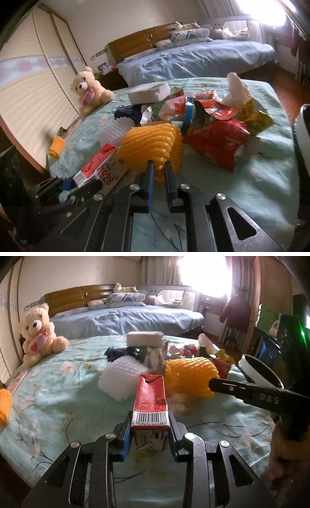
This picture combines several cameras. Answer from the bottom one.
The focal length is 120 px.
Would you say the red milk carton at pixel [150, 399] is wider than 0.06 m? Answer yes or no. No.
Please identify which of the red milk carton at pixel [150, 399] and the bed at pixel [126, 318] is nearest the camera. Between the red milk carton at pixel [150, 399] and the bed at pixel [126, 318], the one more in the foreground is the red milk carton.
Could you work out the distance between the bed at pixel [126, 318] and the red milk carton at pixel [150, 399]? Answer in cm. A straight line from the bed at pixel [126, 318] to the red milk carton at pixel [150, 399] would be 60.2 cm long.
